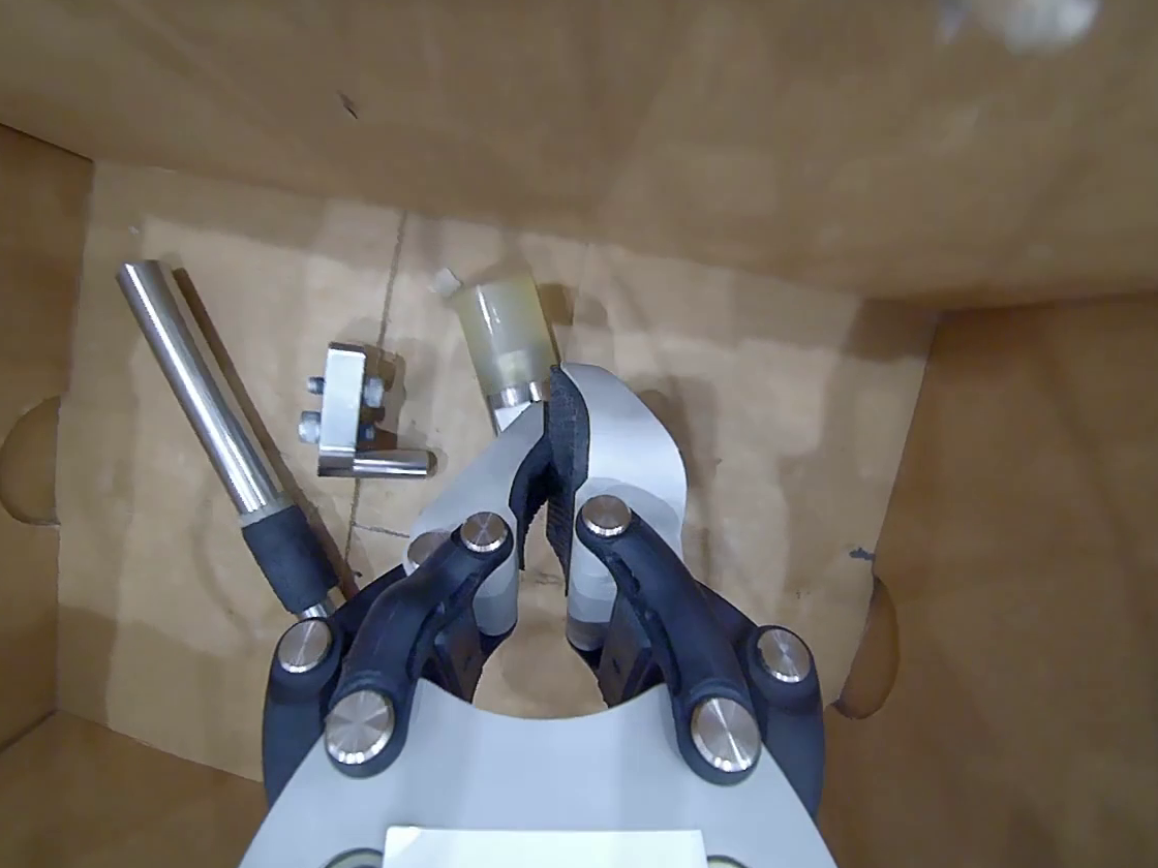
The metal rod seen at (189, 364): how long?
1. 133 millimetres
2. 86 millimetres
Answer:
2. 86 millimetres
